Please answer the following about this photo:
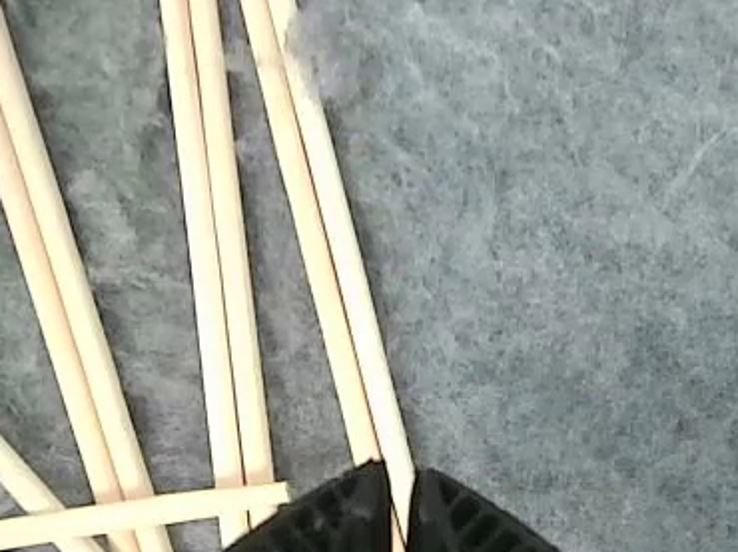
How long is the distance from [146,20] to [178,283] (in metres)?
0.055

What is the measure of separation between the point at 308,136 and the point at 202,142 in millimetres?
21

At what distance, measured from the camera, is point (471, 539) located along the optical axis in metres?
0.113

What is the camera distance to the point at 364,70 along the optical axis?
19.4cm

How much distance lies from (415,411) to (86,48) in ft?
0.329

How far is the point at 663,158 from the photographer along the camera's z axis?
19.0 cm

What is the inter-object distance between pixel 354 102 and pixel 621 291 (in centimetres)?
6.9

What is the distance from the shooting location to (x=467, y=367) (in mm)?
185

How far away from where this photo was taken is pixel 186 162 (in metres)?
0.189

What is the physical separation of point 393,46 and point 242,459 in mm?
91

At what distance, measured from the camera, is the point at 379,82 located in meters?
0.194

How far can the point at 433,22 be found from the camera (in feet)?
0.642

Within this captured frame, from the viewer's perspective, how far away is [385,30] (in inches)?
7.70

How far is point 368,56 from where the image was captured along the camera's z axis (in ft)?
0.639

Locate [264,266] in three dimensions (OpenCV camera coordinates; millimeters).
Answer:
(-21, -2, 189)

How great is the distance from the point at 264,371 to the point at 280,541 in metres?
0.077

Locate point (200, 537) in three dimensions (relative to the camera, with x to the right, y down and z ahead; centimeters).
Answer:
(-3.4, 5.3, 18.2)

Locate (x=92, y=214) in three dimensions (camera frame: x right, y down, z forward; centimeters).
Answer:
(-5.6, -1.2, 19.1)
